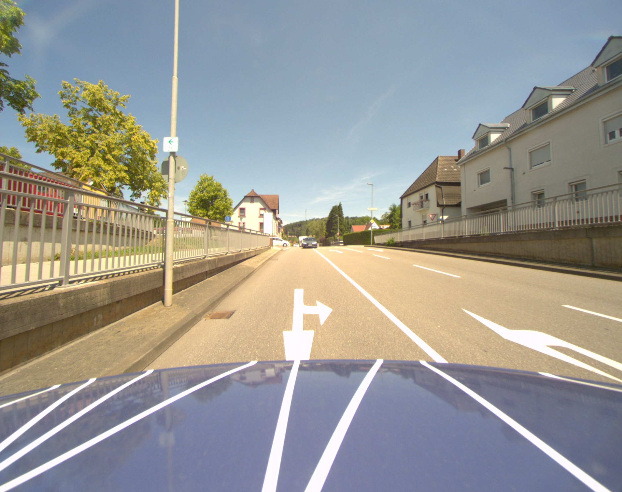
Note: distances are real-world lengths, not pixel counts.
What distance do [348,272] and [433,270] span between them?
139 inches

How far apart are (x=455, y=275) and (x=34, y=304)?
10864mm

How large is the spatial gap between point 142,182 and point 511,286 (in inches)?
753

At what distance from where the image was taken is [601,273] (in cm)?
842

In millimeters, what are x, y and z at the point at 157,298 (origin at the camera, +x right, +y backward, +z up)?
(-3249, -5015, -1103)

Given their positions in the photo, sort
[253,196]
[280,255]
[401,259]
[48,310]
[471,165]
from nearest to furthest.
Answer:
[48,310], [401,259], [280,255], [471,165], [253,196]

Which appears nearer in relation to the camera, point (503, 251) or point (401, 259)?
point (503, 251)

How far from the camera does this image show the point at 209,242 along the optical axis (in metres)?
8.09

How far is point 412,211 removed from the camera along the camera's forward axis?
33334mm

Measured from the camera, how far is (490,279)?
8.54 m

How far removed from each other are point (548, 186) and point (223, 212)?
27768mm

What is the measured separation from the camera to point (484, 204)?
70.5ft

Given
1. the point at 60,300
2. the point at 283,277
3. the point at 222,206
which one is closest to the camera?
the point at 60,300

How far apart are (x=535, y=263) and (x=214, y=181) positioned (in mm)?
29081

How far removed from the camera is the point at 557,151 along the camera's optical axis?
51.7ft

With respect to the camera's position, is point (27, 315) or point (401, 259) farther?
point (401, 259)

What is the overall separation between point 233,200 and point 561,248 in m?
28.3

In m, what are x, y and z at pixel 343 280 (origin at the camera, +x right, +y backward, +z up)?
(1.09, -8.76, -1.21)

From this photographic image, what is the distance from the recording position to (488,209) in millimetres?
23025

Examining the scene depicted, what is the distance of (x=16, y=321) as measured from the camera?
2.33 metres

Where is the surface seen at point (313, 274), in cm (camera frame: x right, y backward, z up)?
(4, -1038, -118)

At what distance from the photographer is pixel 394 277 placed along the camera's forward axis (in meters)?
9.18

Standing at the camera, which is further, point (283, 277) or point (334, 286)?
point (283, 277)
